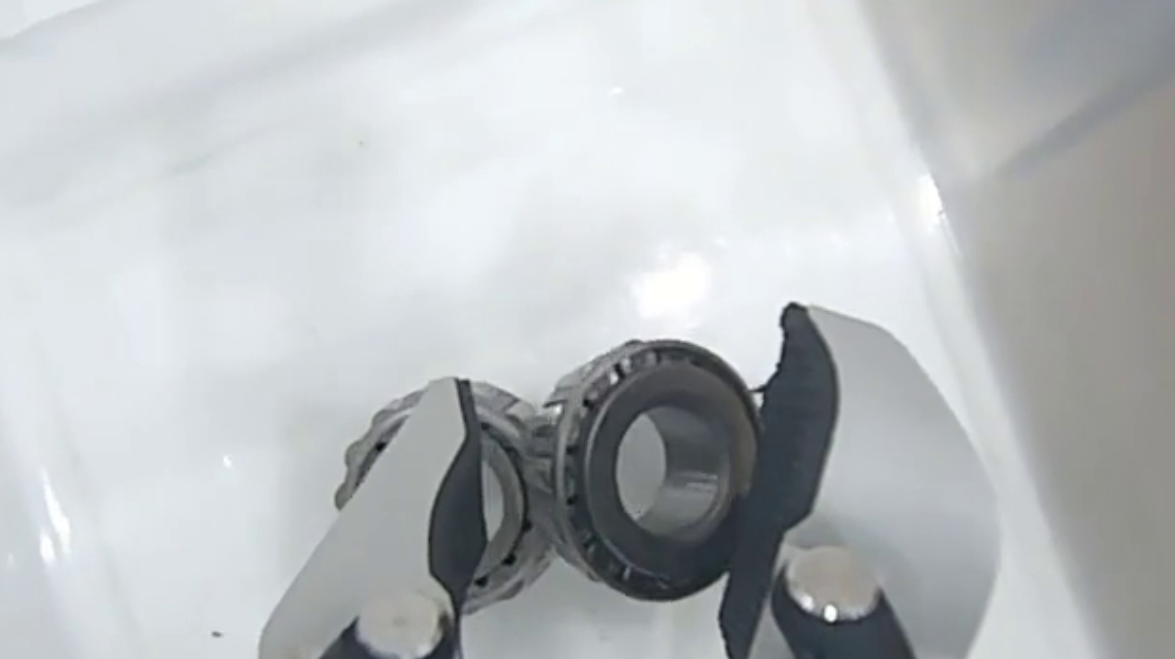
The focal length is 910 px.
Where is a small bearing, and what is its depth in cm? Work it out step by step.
Pixel: (649, 516)
Edges: (608, 585), (671, 339)
Apparent size = √((671 - 608)² + (585 - 339)²) = 254 px
Actual size ≈ 3.4 cm
Distance from the camera = focal length × actual size / apparent size = 910 × 3.4 / 254 = 12.2 cm
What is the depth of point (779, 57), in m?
0.154
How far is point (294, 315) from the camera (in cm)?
16.1
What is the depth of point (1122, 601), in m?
0.141
